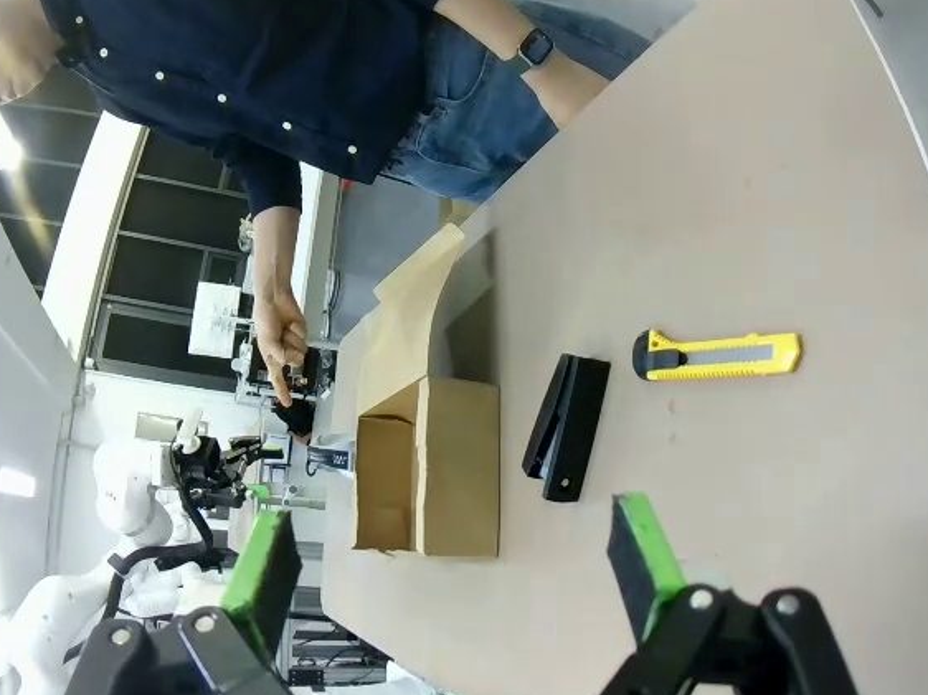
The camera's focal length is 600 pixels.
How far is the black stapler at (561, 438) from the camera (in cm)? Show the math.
Actual size ≈ 12.0 cm
Opposite edges: (546, 499), (582, 357)
Size in pixels = √((582 - 546)² + (499 - 357)²) = 146 px
Depth = focal length × actual size / size in pixels = 600 × 12.0 / 146 = 49.3 cm
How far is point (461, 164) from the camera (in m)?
0.831
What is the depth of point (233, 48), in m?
0.631
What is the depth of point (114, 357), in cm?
576.3
